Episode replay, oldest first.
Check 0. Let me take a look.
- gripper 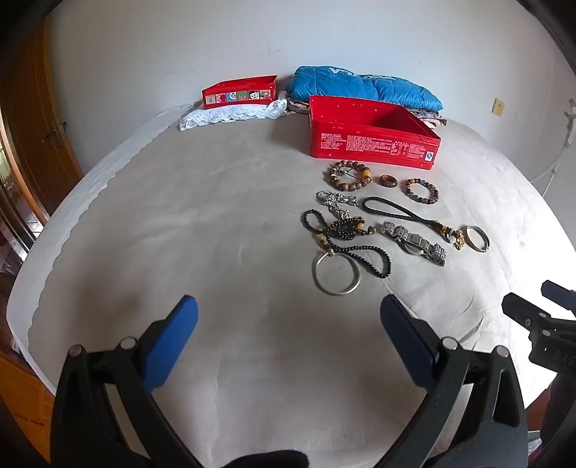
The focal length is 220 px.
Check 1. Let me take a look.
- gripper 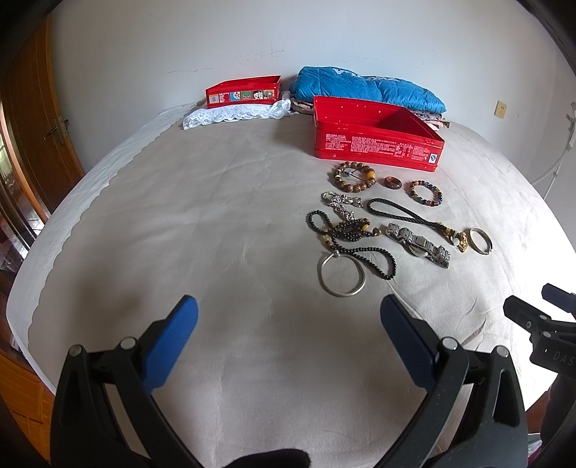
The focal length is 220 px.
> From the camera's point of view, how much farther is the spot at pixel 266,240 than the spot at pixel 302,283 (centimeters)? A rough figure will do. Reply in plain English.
The depth gap between the spot at pixel 302,283 and the farther spot at pixel 266,240 is 4 cm.
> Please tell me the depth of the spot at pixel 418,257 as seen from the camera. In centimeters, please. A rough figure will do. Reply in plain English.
Looking through the camera, the spot at pixel 418,257 is about 22 cm away.
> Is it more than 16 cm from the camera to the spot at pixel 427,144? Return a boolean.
true
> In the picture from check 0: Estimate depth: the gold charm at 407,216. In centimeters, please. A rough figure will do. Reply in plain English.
Relative to the camera, the gold charm at 407,216 sits at a depth of 26 cm.
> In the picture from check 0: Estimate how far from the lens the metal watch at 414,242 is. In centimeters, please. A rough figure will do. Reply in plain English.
The distance between the lens and the metal watch at 414,242 is 23 cm.
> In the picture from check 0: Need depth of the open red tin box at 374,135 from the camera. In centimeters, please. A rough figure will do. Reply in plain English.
The z-distance from the camera to the open red tin box at 374,135 is 33 cm.
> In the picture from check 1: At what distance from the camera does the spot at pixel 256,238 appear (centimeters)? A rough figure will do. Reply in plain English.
The z-distance from the camera to the spot at pixel 256,238 is 25 cm.
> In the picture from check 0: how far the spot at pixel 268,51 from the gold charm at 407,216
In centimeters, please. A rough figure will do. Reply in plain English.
The spot at pixel 268,51 and the gold charm at 407,216 sit about 81 cm from each other.
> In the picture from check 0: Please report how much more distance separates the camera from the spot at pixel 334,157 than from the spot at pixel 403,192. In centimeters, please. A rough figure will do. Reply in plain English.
The front-to-back separation from the spot at pixel 403,192 back to the spot at pixel 334,157 is 6 cm.
